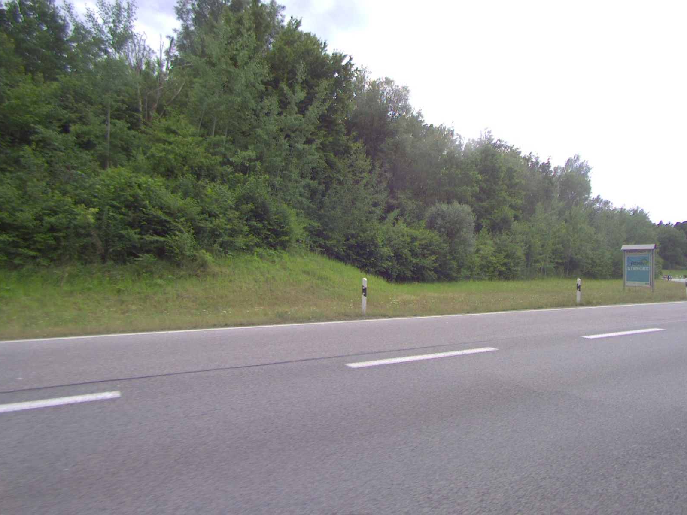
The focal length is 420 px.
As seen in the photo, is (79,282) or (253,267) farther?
(253,267)

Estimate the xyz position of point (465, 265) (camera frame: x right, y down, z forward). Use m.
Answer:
(10.62, 0.71, 36.37)

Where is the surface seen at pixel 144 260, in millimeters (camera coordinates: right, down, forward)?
(-6440, 104, 13903)

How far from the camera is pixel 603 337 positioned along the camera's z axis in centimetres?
820

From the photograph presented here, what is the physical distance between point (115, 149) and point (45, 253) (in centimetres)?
662

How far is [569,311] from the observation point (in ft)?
41.2

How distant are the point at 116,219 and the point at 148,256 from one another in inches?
62.1

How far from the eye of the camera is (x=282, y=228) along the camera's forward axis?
19.3 m

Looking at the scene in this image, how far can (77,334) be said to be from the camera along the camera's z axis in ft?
25.5

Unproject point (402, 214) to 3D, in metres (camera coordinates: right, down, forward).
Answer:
(4.75, -3.31, 34.19)

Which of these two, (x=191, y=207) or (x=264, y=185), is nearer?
(x=191, y=207)

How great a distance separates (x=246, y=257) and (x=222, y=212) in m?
2.17

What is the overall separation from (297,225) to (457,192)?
26.2 m

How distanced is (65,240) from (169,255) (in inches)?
116

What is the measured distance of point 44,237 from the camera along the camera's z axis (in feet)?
41.3

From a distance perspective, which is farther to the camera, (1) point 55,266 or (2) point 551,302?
(2) point 551,302

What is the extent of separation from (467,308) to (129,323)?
9.29 m

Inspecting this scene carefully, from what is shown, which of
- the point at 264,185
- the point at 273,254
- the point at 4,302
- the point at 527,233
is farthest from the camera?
the point at 527,233

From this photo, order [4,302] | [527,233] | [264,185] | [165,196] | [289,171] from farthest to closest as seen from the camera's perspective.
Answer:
[527,233]
[289,171]
[264,185]
[165,196]
[4,302]

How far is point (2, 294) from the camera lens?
36.6 ft

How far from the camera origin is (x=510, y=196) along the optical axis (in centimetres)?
4614

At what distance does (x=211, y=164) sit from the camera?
744 inches

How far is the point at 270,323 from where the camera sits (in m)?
9.46
